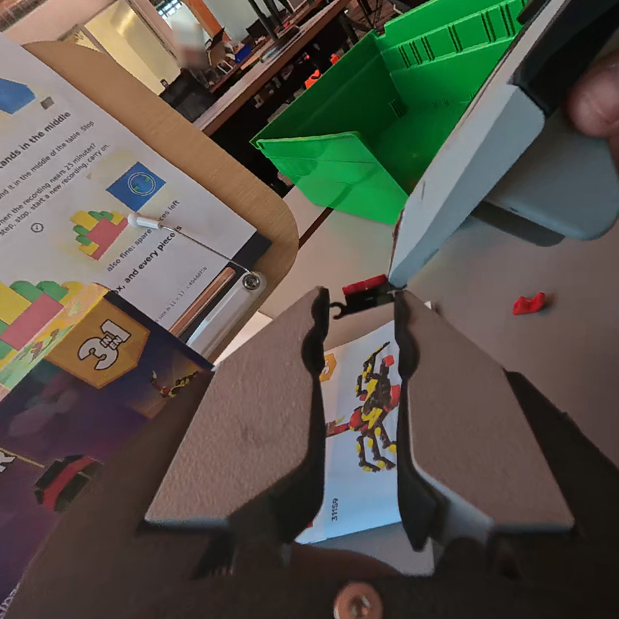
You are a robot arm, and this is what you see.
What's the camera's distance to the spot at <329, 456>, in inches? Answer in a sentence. From where the picture was taken, the spot at <329, 456> is about 9 inches away.
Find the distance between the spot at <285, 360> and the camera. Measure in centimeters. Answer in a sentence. From the viewpoint of this photo, the spot at <285, 360> is 10 centimeters away.
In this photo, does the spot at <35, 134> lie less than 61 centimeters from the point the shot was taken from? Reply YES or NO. YES
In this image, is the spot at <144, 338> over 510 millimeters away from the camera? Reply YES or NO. NO
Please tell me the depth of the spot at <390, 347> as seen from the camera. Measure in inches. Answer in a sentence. Measured from the camera, the spot at <390, 347> is 10 inches away.
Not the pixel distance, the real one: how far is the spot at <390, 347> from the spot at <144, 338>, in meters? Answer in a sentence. The direct distance between the spot at <390, 347> and the spot at <144, 338> works out to 0.14 meters.
